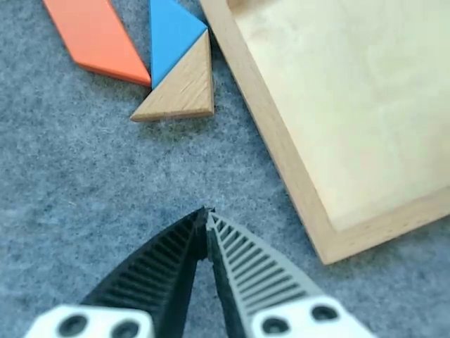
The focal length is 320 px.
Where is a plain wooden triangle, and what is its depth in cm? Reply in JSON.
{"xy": [183, 95], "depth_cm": 12.7}
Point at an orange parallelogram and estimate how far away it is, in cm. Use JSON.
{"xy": [93, 32], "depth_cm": 13.3}
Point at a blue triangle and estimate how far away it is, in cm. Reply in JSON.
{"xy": [176, 29], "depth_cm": 13.0}
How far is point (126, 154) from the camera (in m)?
0.138
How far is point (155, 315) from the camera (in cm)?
7.6
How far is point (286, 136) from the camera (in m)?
0.123
